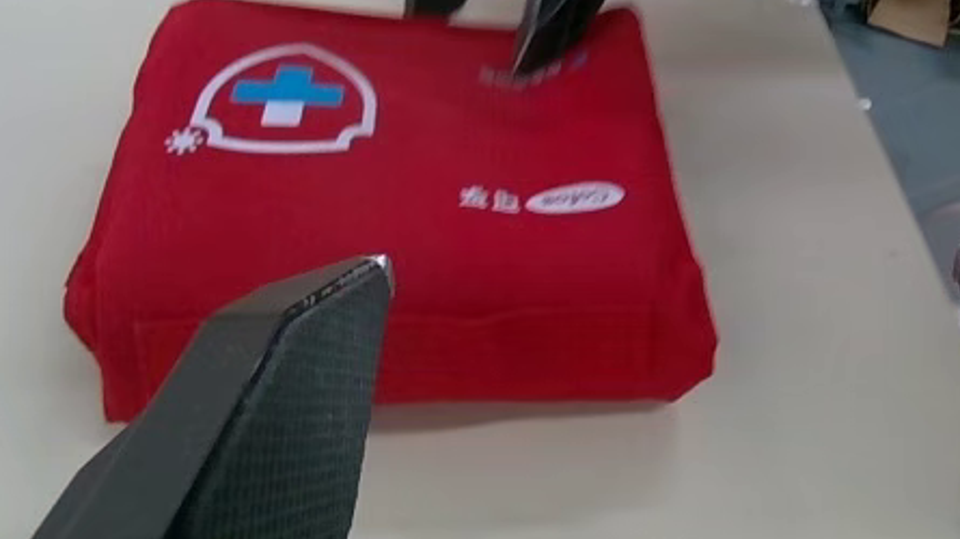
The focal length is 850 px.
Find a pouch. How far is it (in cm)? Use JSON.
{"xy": [393, 199], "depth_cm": 24.7}
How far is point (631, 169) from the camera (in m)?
0.266
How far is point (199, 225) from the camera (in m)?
0.233
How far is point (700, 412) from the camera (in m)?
0.267
